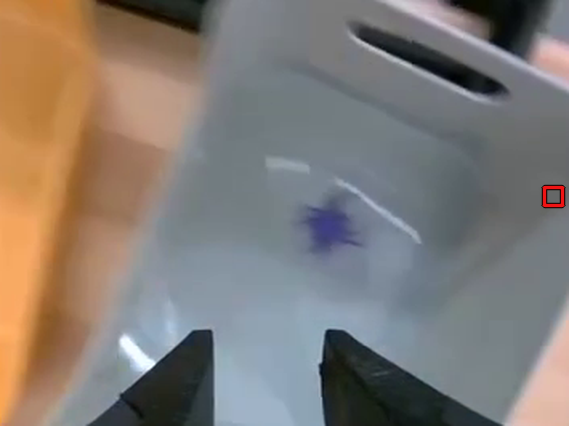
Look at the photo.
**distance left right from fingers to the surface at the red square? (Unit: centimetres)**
right: 10.8

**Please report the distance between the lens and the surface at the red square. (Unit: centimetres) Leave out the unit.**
18.8

